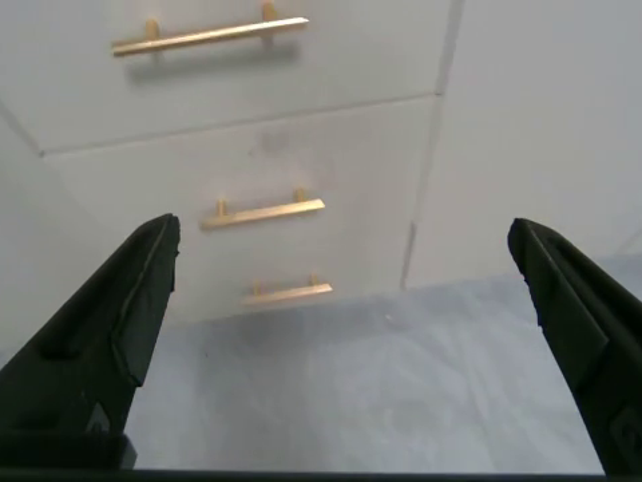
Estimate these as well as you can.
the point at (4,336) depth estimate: 76 cm.
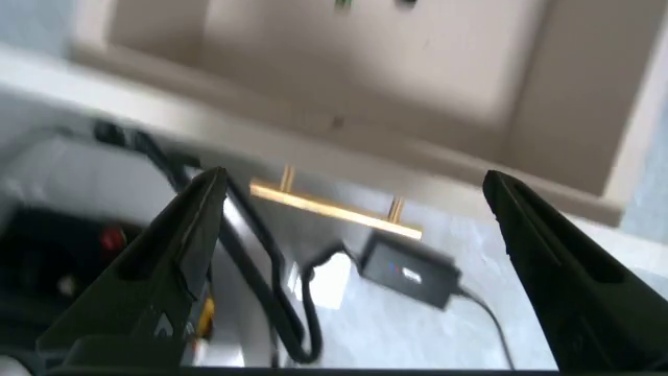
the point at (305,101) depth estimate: 35 cm.
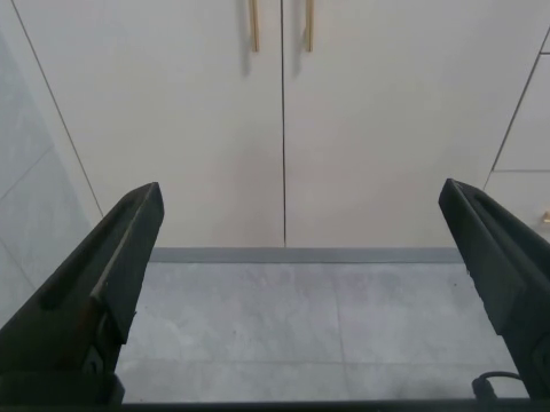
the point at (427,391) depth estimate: 76 cm.
